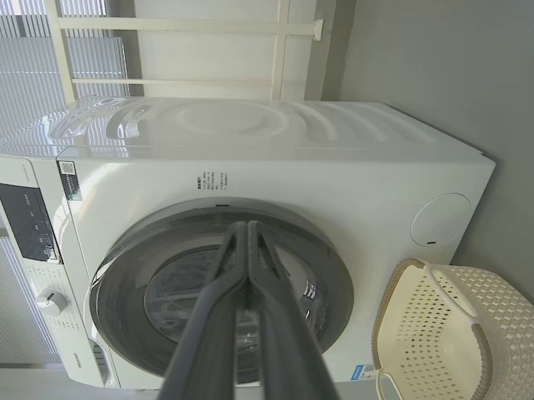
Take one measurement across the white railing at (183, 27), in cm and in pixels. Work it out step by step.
Actual span ~ 86.8 cm
Opposite edges: (49, 30), (322, 25)
Span in the image = sqrt((322 - 49)**2 + (30 - 25)**2) = 273 px
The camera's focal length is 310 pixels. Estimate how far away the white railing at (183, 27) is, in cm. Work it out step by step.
Depth = focal length * actual span / span in the image = 310 * 86.8 / 273 = 98.6 cm
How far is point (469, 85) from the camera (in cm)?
52.2
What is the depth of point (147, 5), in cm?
101.4
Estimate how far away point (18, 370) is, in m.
1.83
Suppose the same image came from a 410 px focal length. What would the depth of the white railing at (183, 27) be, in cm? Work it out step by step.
Depth = focal length * actual span / span in the image = 410 * 86.8 / 273 = 130.4 cm
